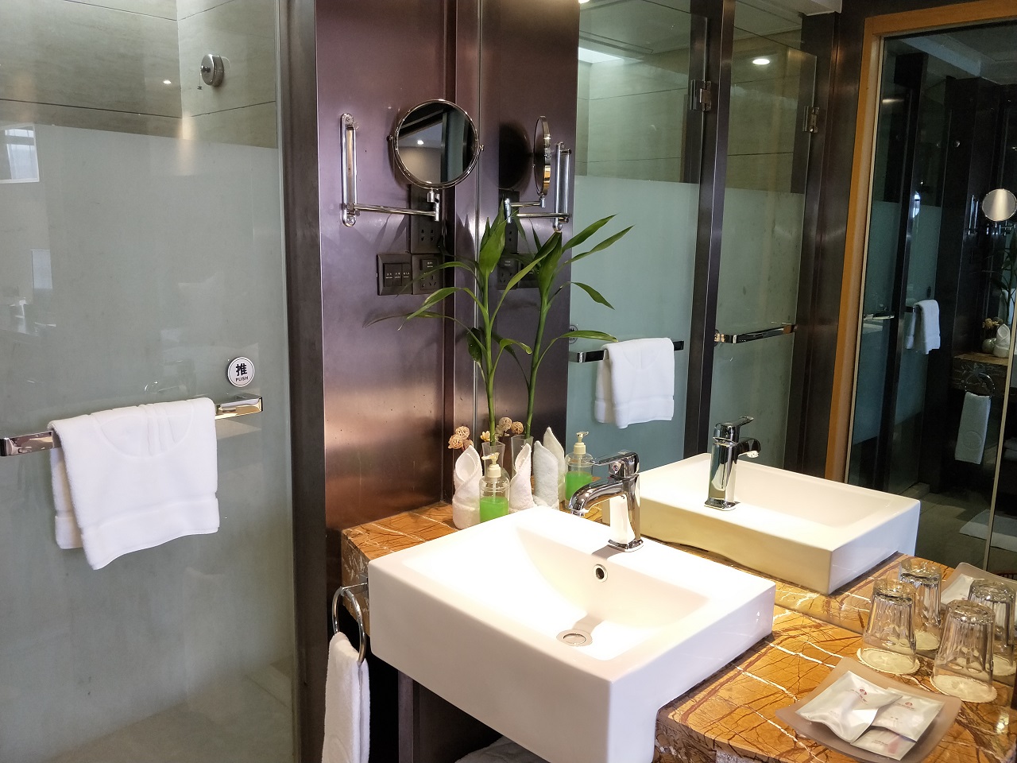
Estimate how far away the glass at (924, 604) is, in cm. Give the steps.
Edge pixels: (919, 558), (919, 651)
Real size ≈ 14.1 cm
Size in pixels = 651 - 558 = 93 px
Focal length ≈ 730 px
Distance from the camera = focal length · real size / size in pixels = 730 · 14.1 / 93 = 110.7 cm
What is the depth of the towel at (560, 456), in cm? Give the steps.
Edge pixels: (545, 431), (565, 498)
Real size ≈ 16.9 cm
Size in pixels = √((565 - 545)² + (498 - 431)²) = 70 px
Distance from the camera = focal length · real size / size in pixels = 730 · 16.9 / 70 = 176.2 cm
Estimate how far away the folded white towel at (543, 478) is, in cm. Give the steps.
Edge pixels: (539, 441), (539, 505)
Real size ≈ 14.4 cm
Size in pixels = 505 - 441 = 64 px
Distance from the camera = focal length · real size / size in pixels = 730 · 14.4 / 64 = 164.2 cm
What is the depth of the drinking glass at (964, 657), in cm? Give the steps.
Edge pixels: (964, 600), (964, 701)
Real size ≈ 13.4 cm
Size in pixels = 701 - 600 = 101 px
Distance from the camera = focal length · real size / size in pixels = 730 · 13.4 / 101 = 96.9 cm
